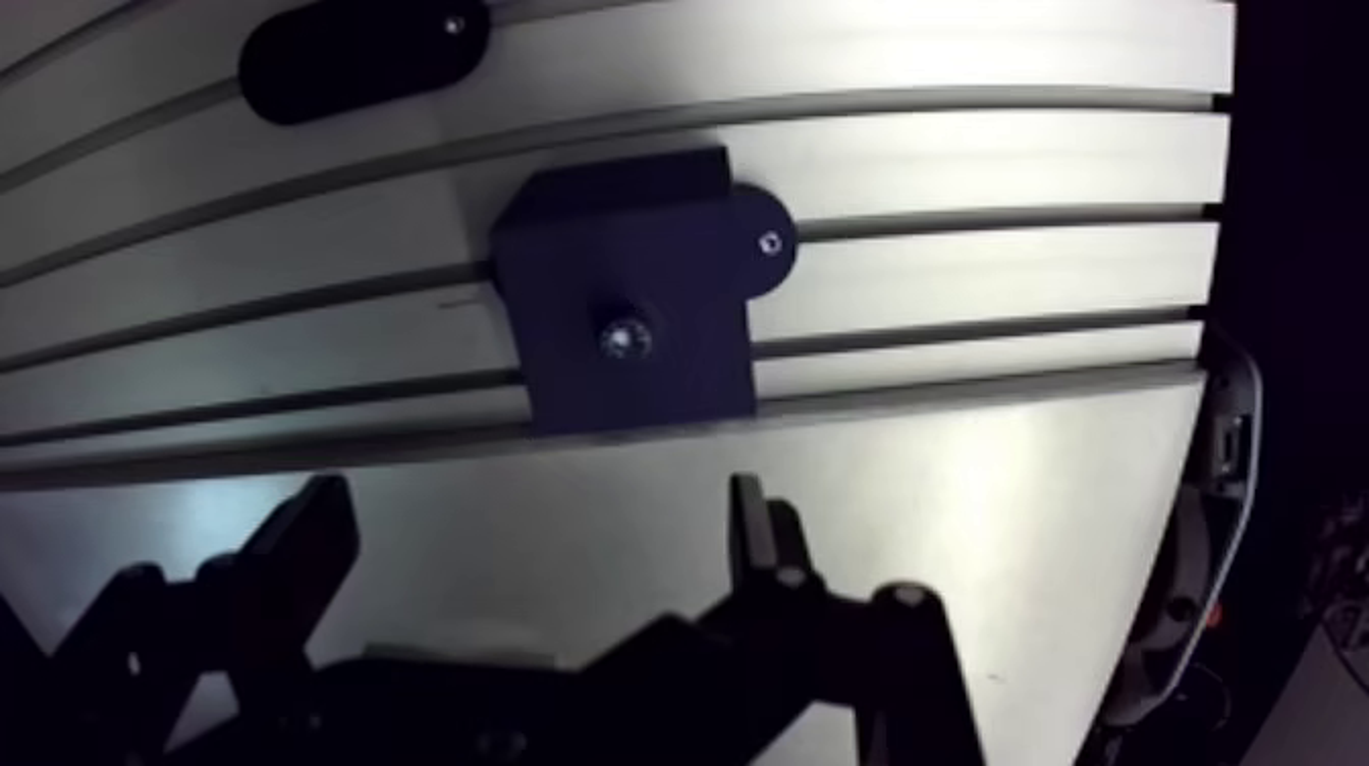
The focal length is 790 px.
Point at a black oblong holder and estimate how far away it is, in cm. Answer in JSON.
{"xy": [638, 243], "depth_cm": 22.8}
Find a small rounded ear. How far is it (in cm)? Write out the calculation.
Pixel: (762, 223)
Opposite edges: (760, 190), (769, 290)
Span in pixels = √((769 − 760)² + (290 − 190)²) = 100 px
Real span ≈ 3.8 cm
Distance = focal length × real span / span in pixels = 790 × 3.8 / 100 = 30.0 cm
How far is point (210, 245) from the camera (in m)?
0.300
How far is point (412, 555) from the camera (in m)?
0.377
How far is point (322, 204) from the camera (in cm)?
29.1
